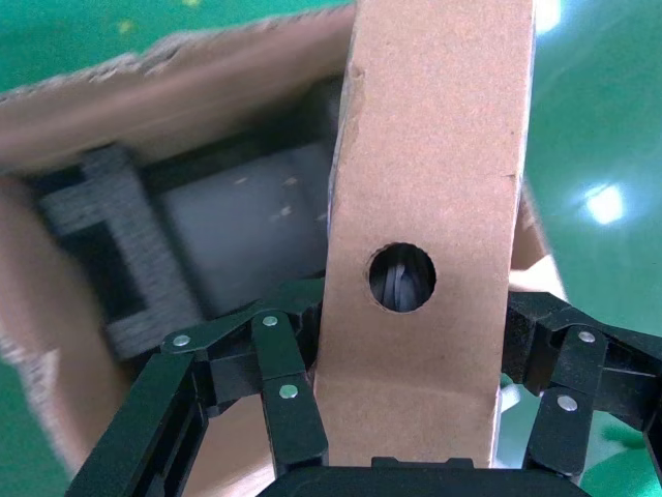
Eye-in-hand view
Checking: how far is the spot at (21,231) from my camera right now? Roughly is fine. -> 42 cm
Checking: how far is the spot at (611,288) from my camera right now? Roughly is fine. -> 64 cm
Checking: how far is the spot at (172,263) from my camera right now? Roughly is fine. -> 47 cm
Checking: how far is the spot at (638,127) from my camera right now? Roughly is fine. -> 63 cm
Checking: how far is the spot at (228,54) from my camera right now? Roughly is fine. -> 37 cm
Checking: how far is the spot at (56,220) from my camera right now? Roughly is fine. -> 46 cm
